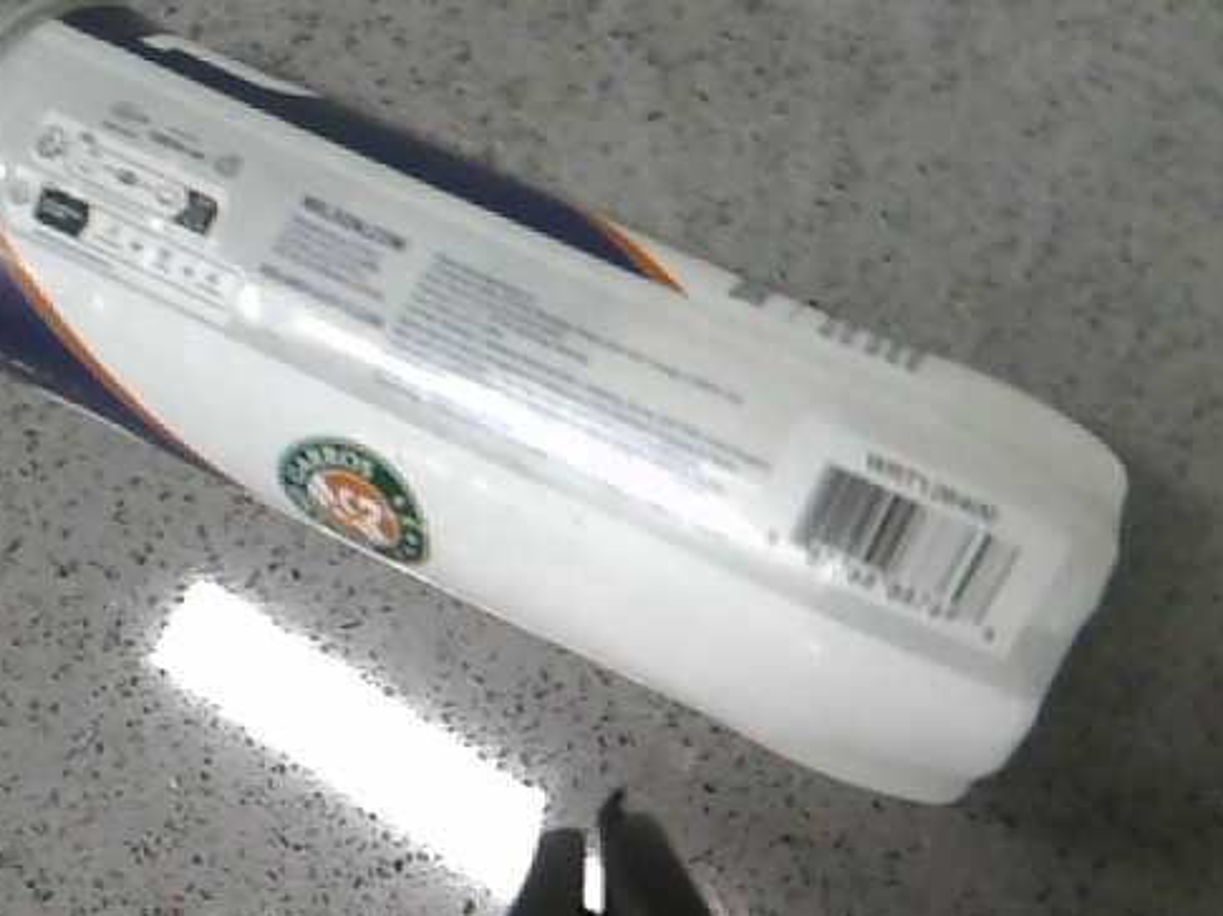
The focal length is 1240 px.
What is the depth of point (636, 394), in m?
0.192
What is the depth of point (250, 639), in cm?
27.2
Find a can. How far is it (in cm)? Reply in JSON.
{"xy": [793, 518], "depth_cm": 18.7}
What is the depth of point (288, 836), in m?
0.267
